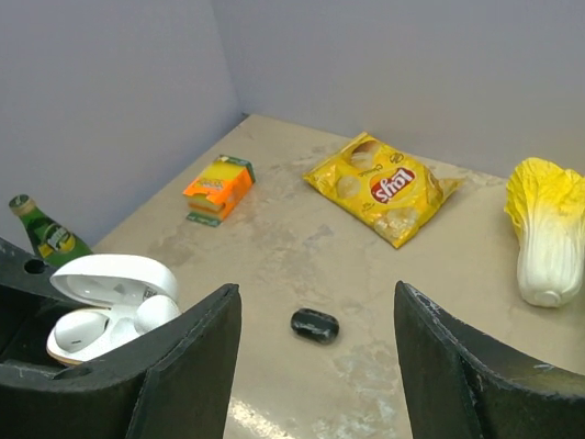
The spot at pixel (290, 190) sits 80 centimeters from the camera.
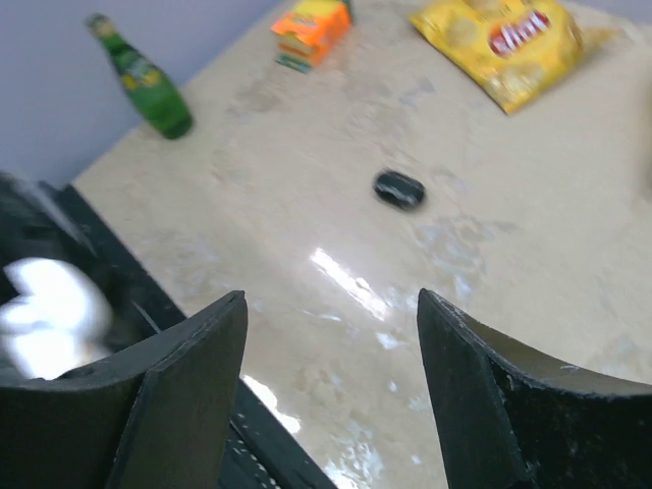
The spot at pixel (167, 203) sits 58 centimeters from the camera.
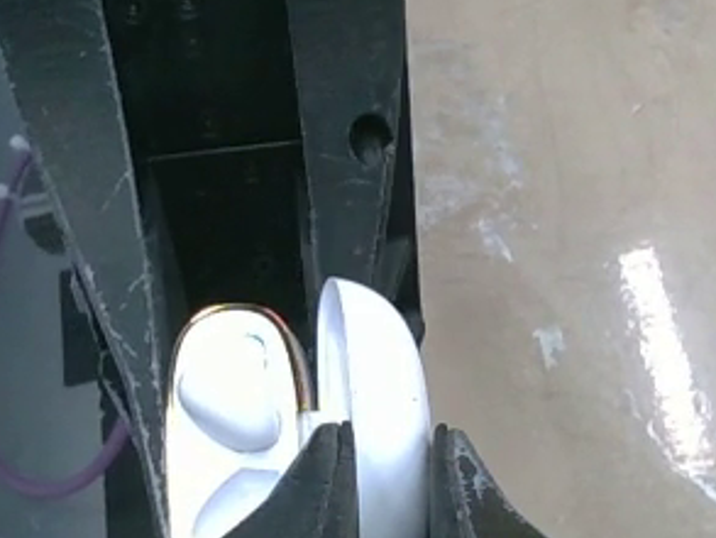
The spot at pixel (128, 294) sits 17 centimeters from the camera.
